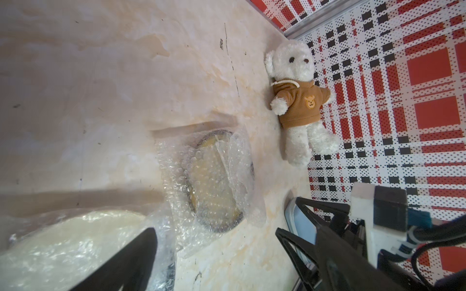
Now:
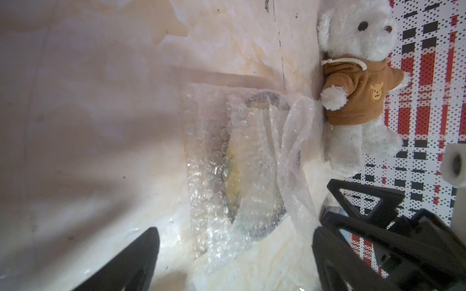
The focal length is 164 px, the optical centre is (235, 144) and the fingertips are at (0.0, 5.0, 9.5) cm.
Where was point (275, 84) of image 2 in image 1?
[230, 92]
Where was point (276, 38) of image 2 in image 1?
[230, 65]
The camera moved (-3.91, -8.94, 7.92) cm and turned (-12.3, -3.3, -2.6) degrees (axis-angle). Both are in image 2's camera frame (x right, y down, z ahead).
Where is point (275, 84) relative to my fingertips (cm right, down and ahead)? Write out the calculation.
Same point in image 1: (230, 92)
Lens distortion: small
Corrected for the turn = (230, 92) rotated by (12.3, 3.3, 2.6) degrees = (243, 50)
Parallax in y = 50 − 84 = -34 px
Pixels from centre = 50 − 144 = -94 px
Depth = (focal length × move down − pixels from centre × move ahead) / parallax = (164 × (-8.94) − (-94) × 7.92) / (-34) = (-1466.16 − (-744.48)) / (-34) = -721.68 / (-34) = 21.2 cm
Right of the camera ≈ 5.2 cm
Down from the camera ≈ -7.3 cm
From the fingertips = (right, down, depth) − fingertips = (5.2, -7.3, 21.2) − (0.0, 5.0, 9.5) = (5.2, -12.3, 11.7) cm
Between the fingers? no
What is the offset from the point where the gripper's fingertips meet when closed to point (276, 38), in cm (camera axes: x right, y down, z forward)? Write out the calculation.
Same point in image 1: (230, 65)
Lens distortion: small
Corrected for the turn = (230, 65) rotated by (12.3, 3.3, 2.6) degrees = (244, 16)
Parallax in x = 244 − 276 = -32 px
Pixels from centre = 244 − 235 = 9 px
Depth = (focal length × move right − pixels from centre × move ahead) / parallax = (164 × (-3.91) − 9 × 7.92) / (-32) = (-641.24 − 71.28) / (-32) = -712.52 / (-32) = 22.3 cm
Right of the camera ≈ 5.6 cm
Down from the camera ≈ -13.5 cm
From the fingertips = (right, down, depth) − fingertips = (5.6, -13.5, 22.3) − (0.0, 5.0, 9.5) = (5.6, -18.5, 12.8) cm
Between the fingers? no
